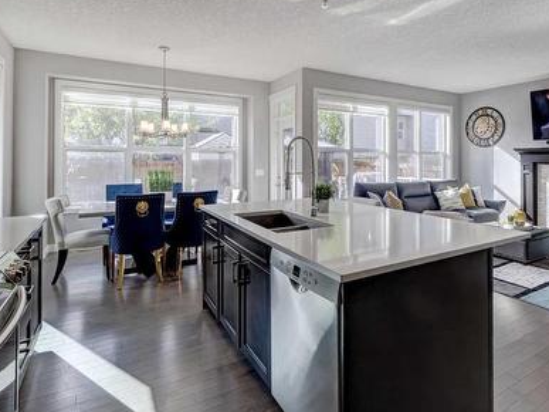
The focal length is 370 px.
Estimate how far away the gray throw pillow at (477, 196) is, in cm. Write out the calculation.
Edges: (475, 186), (481, 207)
True size ≈ 38.7 cm
Size in pixels = sqrt((481 - 475)^2 + (207 - 186)^2) = 22 px
Depth = focal length * true size / size in pixels = 370 * 38.7 / 22 = 650.9 cm
